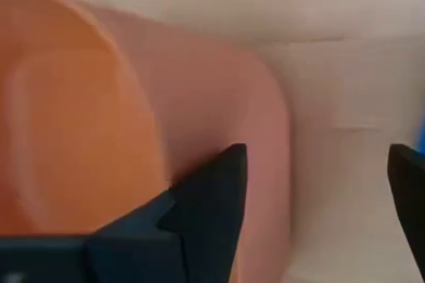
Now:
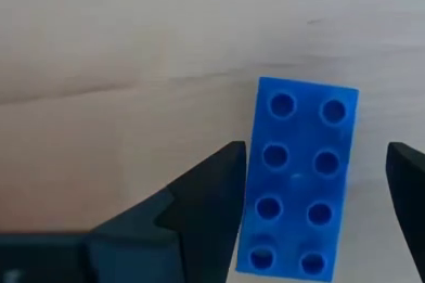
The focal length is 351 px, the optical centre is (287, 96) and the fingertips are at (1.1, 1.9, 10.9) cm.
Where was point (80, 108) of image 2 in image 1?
[318, 51]
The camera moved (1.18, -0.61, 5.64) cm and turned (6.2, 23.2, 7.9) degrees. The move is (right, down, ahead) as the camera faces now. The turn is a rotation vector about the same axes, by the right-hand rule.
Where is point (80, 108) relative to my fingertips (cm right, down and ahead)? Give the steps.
Match in image 1: (318, 51)
Lens distortion: small
With the camera's turn undone = (318, 51) rotated by (-6.2, -23.2, -7.9) degrees = (168, 95)
Parallax in x = 168 − 80 = 88 px
Pixels from centre = 168 − 287 = -119 px
Depth = (focal length × move right − pixels from centre × move ahead) / parallax = (351 × 1.18 − (-119) × 5.64) / 88 = (414.18 − (-671.16)) / 88 = 1085.34 / 88 = 12.3 cm
Right of the camera = (x − centre x) × depth / focal length = (80 − 287) × 12.3 / 351 = -7.3 cm
Down from the camera = (y − centre y) × depth / focal length = (108 − 96) × 12.3 / 351 = 0.4 cm
From the fingertips = (right, down, depth) − fingertips = (-7.3, 0.4, 12.3) − (1.1, 1.9, 10.9) = (-8.4, -1.5, 1.4) cm
Between the fingers? no
